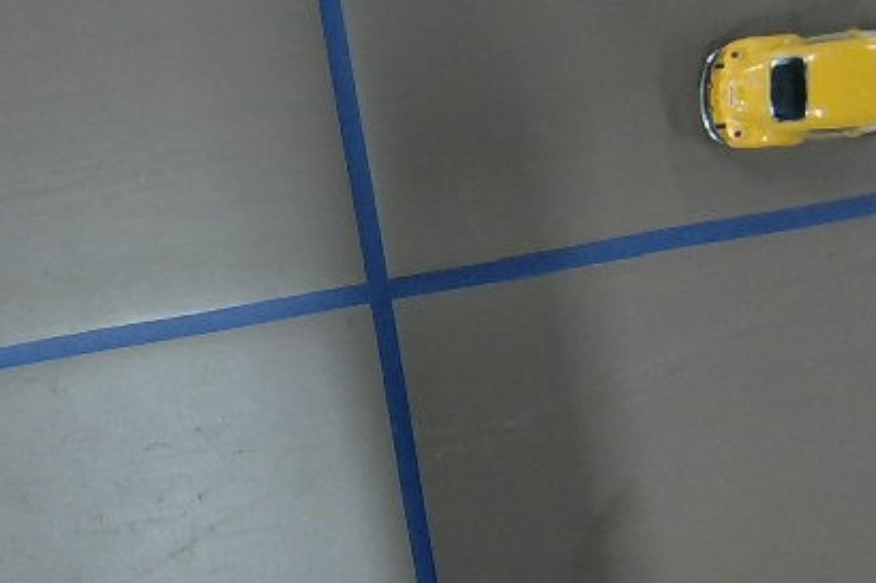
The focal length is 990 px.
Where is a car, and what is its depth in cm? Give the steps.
Location: (772, 91)
Opposite edges: (838, 33), (848, 136)
Size in pixels = √((848 - 838)² + (136 - 33)²) = 103 px
Real size ≈ 4.3 cm
Depth = focal length × real size / size in pixels = 990 × 4.3 / 103 = 41.3 cm
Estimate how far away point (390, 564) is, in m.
0.487
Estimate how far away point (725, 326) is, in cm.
46.8
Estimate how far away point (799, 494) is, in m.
0.481
